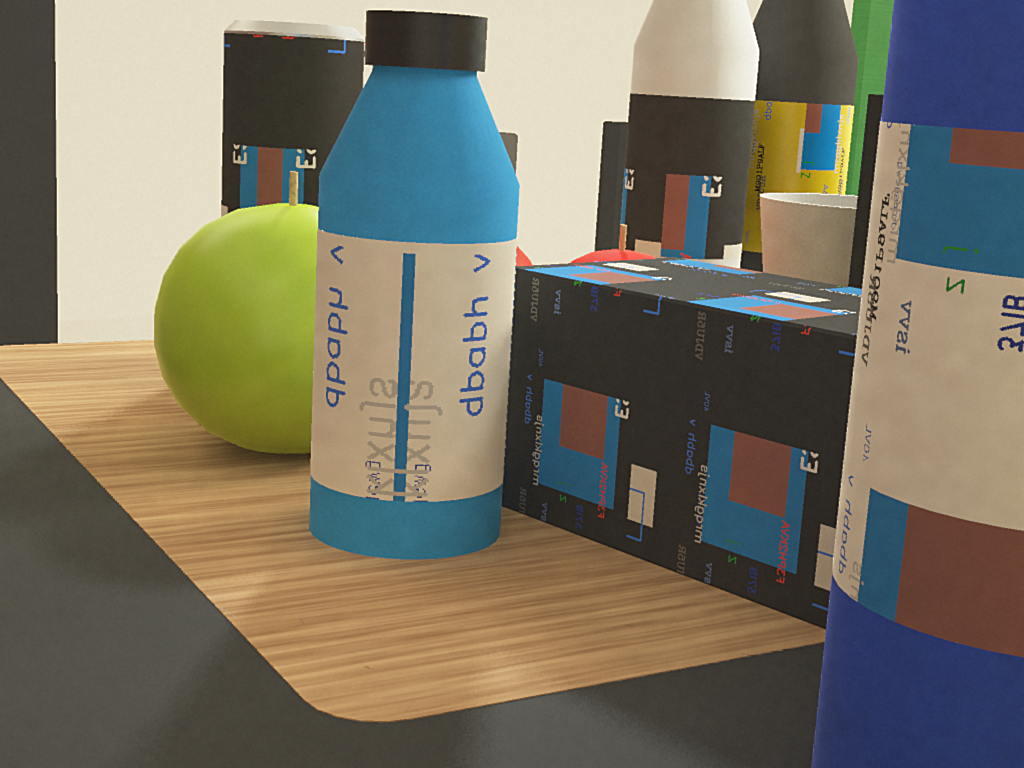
### How far into the scene is the bottle at pixel column 414, row 301, counting from the camera? I need it in centimeters.
34.4 cm

### How far into the scene is the spot at column 633, row 714, counting from the camera? I need it in centimeters.
27.7 cm

### How far into the scene is the spot at column 30, row 192, counting from the camera? I need it in centimeters.
216.4 cm

### How far into the scene is the spot at column 574, row 288, counting from the camera? I need it in centimeters.
37.5 cm

### How far into the scene is the spot at column 908, row 754, counting from the camera? I need it in centimeters.
22.2 cm

### How far into the scene is the spot at column 890, row 469, counting from the camera? I need it in centimeters.
22.0 cm

### From where this photo was taken, how far away is the spot at column 368, row 690? I need it in centimeters.
28.1 cm

### Distance of the spot at column 453, row 316 from the lens? I need it in centimeters.
34.7 cm

